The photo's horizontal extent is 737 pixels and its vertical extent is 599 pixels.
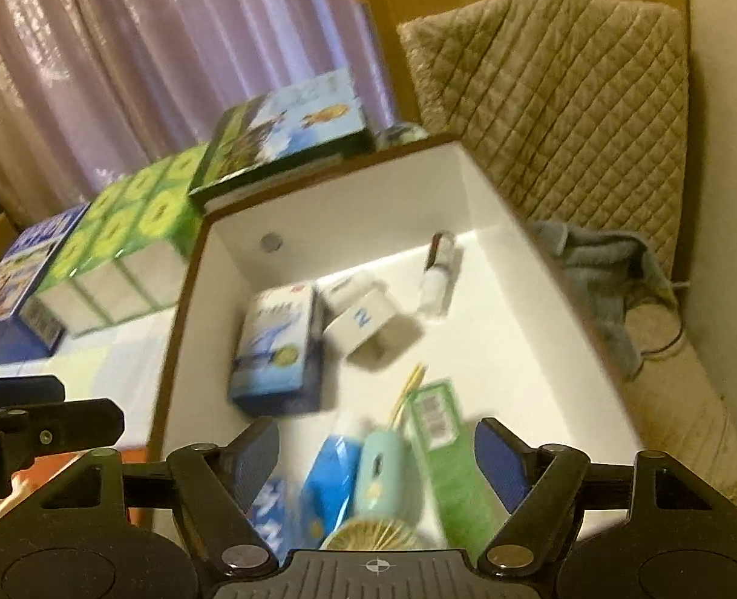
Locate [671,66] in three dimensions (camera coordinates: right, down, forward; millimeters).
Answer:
(425, -337, 473)

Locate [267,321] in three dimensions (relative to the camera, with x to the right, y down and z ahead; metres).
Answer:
(-0.087, 0.019, 0.385)

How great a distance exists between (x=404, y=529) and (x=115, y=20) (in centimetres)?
162.6

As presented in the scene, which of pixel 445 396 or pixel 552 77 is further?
pixel 552 77

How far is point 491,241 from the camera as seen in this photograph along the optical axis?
388 mm

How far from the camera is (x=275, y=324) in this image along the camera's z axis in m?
0.379

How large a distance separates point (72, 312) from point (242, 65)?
108.8 cm

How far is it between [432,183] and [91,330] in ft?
1.589

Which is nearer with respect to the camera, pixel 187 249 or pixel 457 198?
pixel 457 198

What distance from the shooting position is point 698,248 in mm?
673

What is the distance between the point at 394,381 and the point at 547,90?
44.5 centimetres

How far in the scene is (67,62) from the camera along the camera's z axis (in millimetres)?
1186

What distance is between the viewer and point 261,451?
0.367 ft

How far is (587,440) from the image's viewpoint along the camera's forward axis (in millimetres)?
238

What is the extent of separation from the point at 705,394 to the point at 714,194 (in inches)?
13.11

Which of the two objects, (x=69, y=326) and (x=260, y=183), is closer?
(x=260, y=183)

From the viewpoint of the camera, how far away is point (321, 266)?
0.460m

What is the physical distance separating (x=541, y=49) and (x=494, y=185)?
329 mm

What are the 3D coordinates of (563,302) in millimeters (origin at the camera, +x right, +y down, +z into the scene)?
(105, 1, 228)

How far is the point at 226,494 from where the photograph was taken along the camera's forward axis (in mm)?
74

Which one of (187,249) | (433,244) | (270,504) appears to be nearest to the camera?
(270,504)

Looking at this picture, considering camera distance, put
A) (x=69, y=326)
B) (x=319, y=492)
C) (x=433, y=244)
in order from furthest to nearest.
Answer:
(x=69, y=326) → (x=433, y=244) → (x=319, y=492)

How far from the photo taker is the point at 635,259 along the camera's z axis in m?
0.641
